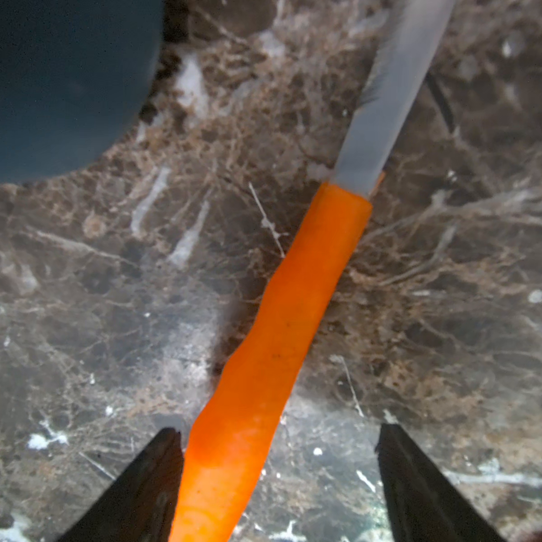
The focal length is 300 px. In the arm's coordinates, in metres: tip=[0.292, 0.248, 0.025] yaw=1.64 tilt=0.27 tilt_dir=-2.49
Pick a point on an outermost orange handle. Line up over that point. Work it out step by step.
Outermost orange handle: pixel (235, 426)
Spot straight below the gripper: (288, 410)
Gap right in the picture ≈ -0.014 m
Gap up in the picture ≈ 0.006 m, ignoring height (the point only appears below the landing spot because of the viewpoint)
Picture right, in the arm's axes = (cos(yaw), sin(yaw)) = (cos(1.64), sin(1.64)) = (-0.069, 0.998)
Picture up, in the arm's axes = (-sin(yaw), cos(yaw)) = (-0.998, -0.069)
Move = gap right * picture right + gap up * picture up = -0.014 * (-0.069, 0.998) + 0.006 * (-0.998, -0.069) = (-0.005, -0.014) m
Goal = tip + move = (0.292, 0.248) + (-0.005, -0.014) = (0.287, 0.234) m
Length of the move = sqrt((-0.005)^2 + (-0.014)^2) = 0.015 m
Lined up to begin with (within 0.02 m)? 0.015 < 0.02, so yes
